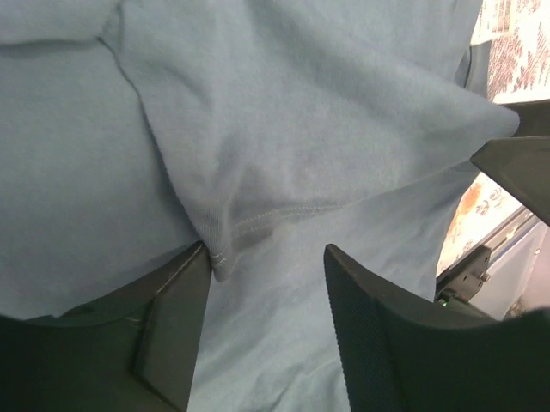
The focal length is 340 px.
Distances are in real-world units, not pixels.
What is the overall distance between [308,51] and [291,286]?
127 mm

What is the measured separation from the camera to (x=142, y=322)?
0.072 metres

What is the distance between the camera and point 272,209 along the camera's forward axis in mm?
153

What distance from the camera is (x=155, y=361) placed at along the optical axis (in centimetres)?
8.0

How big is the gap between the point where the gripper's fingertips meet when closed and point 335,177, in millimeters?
49

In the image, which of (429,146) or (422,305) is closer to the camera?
(422,305)

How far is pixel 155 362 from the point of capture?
0.080m

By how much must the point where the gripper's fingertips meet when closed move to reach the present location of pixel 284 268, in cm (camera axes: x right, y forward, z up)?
(1.1, 4.0, -1.5)

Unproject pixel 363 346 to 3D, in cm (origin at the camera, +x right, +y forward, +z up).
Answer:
(2.5, 8.7, -3.6)

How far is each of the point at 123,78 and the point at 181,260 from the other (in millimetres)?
63

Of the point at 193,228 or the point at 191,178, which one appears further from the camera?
the point at 193,228

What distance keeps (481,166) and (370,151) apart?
0.158ft

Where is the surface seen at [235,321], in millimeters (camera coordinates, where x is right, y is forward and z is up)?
(-18, 182, -61)

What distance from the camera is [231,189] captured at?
13.7 cm

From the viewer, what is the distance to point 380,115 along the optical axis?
0.162 metres

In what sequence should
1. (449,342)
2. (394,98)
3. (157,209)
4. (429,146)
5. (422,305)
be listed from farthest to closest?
(429,146), (394,98), (157,209), (422,305), (449,342)

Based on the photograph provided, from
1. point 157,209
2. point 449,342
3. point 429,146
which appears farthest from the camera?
point 429,146

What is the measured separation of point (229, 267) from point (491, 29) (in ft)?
0.754

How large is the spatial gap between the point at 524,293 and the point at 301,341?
529mm

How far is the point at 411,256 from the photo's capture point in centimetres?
26.6

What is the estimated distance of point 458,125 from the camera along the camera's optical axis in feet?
0.589

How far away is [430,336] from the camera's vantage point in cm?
5.1

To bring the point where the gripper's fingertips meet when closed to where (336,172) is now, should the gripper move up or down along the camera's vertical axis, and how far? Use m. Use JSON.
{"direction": "up", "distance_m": 0.036}

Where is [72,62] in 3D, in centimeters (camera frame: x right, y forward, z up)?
(-5.8, 9.9, 4.4)

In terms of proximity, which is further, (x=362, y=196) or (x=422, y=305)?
(x=362, y=196)

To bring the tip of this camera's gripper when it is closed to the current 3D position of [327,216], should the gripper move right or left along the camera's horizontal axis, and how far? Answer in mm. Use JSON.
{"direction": "right", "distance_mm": 35}

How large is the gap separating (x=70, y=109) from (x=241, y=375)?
172mm
